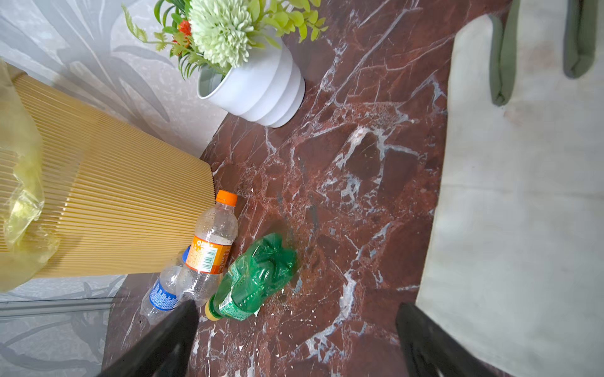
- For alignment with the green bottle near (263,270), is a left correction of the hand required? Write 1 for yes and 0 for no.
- 1
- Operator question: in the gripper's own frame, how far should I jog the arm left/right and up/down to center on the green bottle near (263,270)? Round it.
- 3 centimeters to the left, then 8 centimeters down.
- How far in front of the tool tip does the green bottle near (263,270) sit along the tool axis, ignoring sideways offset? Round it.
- About 10 centimeters.
